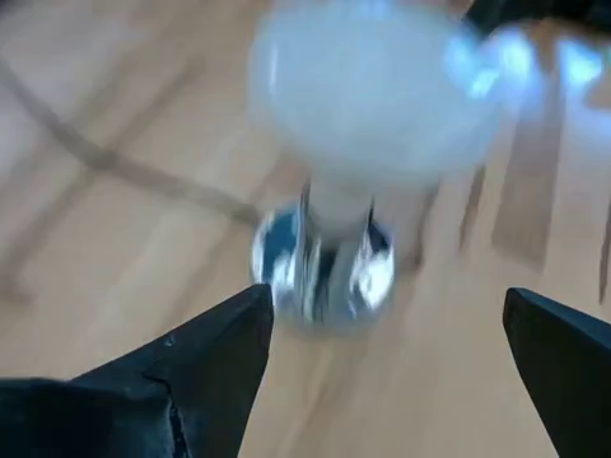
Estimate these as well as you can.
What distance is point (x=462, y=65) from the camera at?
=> 16.2 centimeters
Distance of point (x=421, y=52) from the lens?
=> 16.1 centimeters
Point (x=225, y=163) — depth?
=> 34.9 centimeters
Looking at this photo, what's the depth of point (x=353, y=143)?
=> 15.7 centimeters
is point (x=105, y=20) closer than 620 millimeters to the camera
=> Yes
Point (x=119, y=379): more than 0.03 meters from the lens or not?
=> Yes
